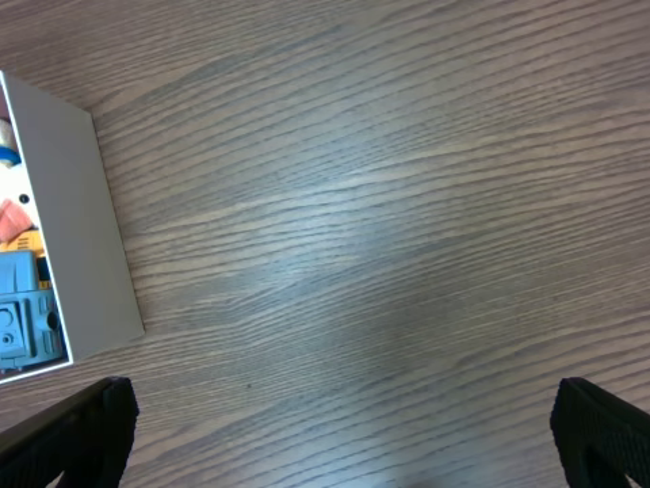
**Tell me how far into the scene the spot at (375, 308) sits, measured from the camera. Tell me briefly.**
Approximately 0.351 metres.

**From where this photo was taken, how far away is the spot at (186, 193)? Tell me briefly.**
Estimated at 0.363 metres.

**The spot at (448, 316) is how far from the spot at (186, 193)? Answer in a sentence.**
My estimate is 0.235 metres.

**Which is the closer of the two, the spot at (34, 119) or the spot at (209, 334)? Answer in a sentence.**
That would be the spot at (34, 119).

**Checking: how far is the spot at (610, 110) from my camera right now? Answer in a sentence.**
The camera is 0.337 metres from the spot at (610, 110).

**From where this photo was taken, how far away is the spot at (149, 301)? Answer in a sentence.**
It's 0.366 metres away.

